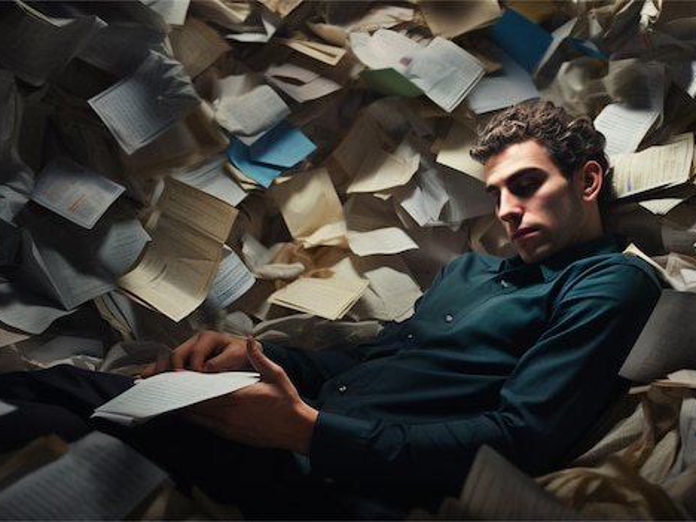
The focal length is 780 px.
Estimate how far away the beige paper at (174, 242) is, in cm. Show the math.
Edges: (206, 193), (152, 310)
Actual size ~ 24.2 cm
Size in the image = sqrt((206 - 152)**2 + (310 - 193)**2) = 129 px
Depth = focal length * actual size / size in the image = 780 * 24.2 / 129 = 146.3 cm
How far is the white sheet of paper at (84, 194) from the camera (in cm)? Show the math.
Edges: (39, 174), (108, 209)
Actual size ~ 13.5 cm
Size in the image = sqrt((108 - 39)**2 + (209 - 174)**2) = 77 px
Depth = focal length * actual size / size in the image = 780 * 13.5 / 77 = 136.8 cm
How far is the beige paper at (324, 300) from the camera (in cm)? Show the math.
Edges: (269, 297), (361, 297)
Actual size ~ 17.8 cm
Size in the image = 361 - 269 = 92 px
Depth = focal length * actual size / size in the image = 780 * 17.8 / 92 = 150.9 cm
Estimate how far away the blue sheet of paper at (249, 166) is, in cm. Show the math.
Edges: (227, 146), (275, 180)
Actual size ~ 12.1 cm
Size in the image = sqrt((275 - 227)**2 + (180 - 146)**2) = 59 px
Depth = focal length * actual size / size in the image = 780 * 12.1 / 59 = 160.0 cm
